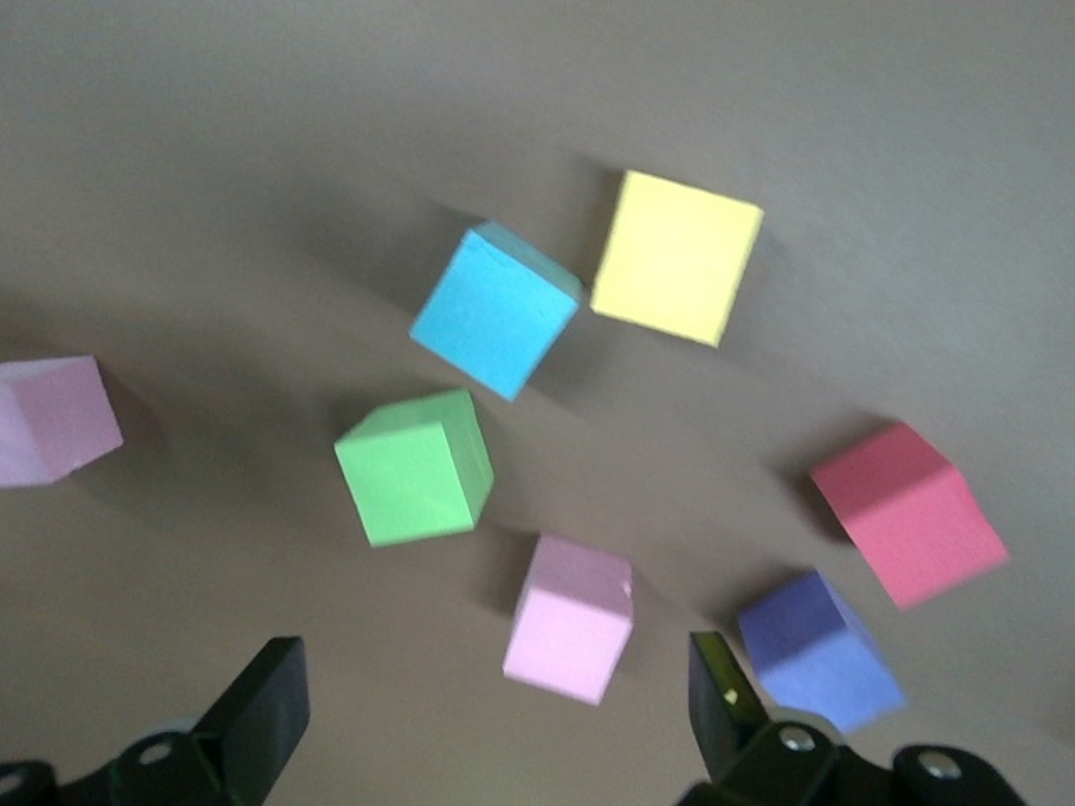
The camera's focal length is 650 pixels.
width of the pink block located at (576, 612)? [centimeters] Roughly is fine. roughly 6 centimeters
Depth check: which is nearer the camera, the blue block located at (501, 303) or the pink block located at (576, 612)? Going with the blue block.
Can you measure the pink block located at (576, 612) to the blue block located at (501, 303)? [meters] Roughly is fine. I get 0.17 meters.
